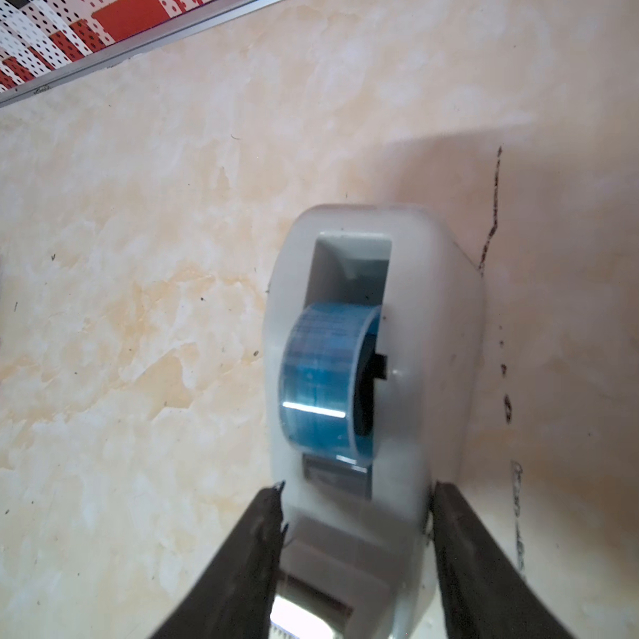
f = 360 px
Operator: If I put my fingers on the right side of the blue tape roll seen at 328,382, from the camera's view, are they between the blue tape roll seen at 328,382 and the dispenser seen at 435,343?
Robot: yes
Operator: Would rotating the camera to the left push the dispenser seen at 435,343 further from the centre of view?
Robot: yes
